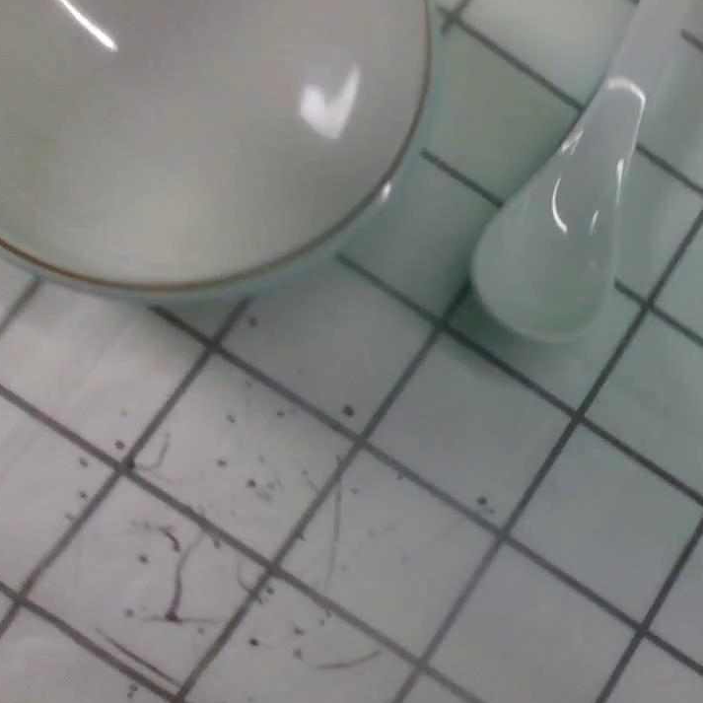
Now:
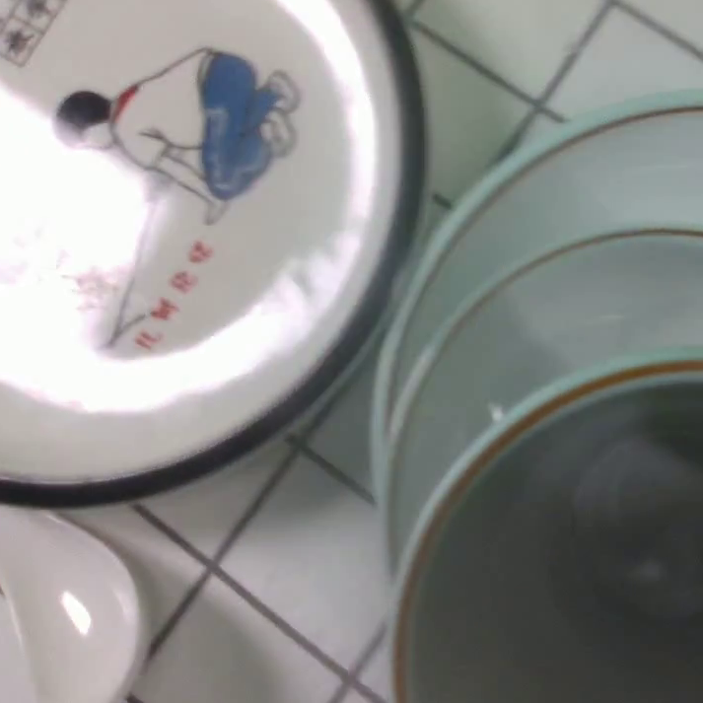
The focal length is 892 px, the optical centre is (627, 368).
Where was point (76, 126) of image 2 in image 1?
out of view
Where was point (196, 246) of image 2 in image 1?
out of view
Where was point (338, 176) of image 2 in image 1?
out of view
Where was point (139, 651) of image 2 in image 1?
out of view
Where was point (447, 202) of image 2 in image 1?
out of view
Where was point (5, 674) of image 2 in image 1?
out of view
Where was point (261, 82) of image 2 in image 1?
out of view
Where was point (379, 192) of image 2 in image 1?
out of view
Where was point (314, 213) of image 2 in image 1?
out of view
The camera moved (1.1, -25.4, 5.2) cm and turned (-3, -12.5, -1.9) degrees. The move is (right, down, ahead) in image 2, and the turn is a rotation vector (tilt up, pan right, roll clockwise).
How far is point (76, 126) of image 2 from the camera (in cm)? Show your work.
In image 1: out of view, so can't triangulate
Depth by eye ≈ 25.6 cm
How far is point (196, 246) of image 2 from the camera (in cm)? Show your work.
In image 1: out of view, so can't triangulate
Depth by eye ≈ 24.7 cm
